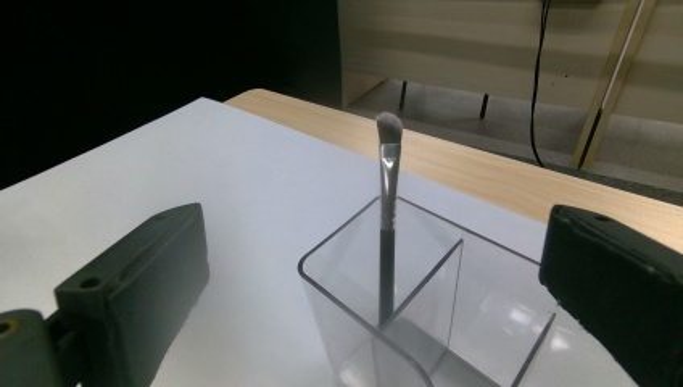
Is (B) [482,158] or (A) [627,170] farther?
(A) [627,170]

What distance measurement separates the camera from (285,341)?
0.743 feet

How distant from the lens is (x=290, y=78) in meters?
1.137

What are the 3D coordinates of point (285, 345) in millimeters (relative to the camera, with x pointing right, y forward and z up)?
(-35, 224, -98)

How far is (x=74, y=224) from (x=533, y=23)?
132.2 centimetres

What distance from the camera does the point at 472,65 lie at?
52.10 inches

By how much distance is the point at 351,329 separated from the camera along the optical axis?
0.132 meters

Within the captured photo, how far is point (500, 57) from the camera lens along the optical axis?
4.098 ft

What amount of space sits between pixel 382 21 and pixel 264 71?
0.667 metres

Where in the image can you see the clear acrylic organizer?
(450,321)

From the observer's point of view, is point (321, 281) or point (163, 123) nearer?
point (321, 281)

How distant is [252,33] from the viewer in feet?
3.168

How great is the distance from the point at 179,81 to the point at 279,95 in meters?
0.395

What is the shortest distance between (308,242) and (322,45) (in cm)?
107.5

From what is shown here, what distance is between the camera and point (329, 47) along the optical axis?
1.242m

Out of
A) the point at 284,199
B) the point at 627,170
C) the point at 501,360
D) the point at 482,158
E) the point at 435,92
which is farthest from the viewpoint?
the point at 435,92

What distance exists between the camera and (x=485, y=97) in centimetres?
169.9

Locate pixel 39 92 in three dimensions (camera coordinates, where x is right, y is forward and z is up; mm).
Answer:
(-556, 640, 184)
